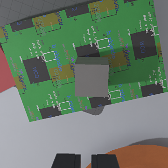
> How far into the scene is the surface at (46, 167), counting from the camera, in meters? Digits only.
0.428
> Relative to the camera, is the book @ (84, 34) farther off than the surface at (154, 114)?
nope
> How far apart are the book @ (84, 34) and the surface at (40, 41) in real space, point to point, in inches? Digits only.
2.3
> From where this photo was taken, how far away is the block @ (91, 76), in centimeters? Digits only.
29.6
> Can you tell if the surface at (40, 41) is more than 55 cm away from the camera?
nope
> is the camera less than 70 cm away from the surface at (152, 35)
yep
